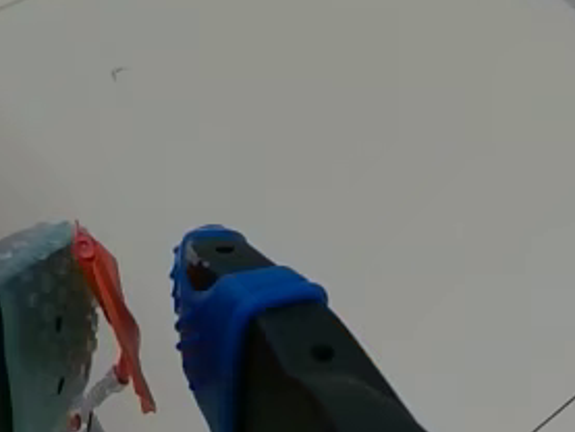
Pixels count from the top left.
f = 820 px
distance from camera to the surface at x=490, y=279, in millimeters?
306 mm, roughly.
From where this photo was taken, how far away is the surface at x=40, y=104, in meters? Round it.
Estimated at 0.31 m.
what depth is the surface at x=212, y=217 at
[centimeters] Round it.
Roughly 30 cm from the viewpoint.
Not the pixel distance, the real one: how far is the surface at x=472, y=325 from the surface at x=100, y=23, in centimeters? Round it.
Roughly 19 cm.
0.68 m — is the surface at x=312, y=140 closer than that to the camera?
yes
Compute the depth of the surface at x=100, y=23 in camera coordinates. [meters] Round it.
Somewhere near 0.33 m.
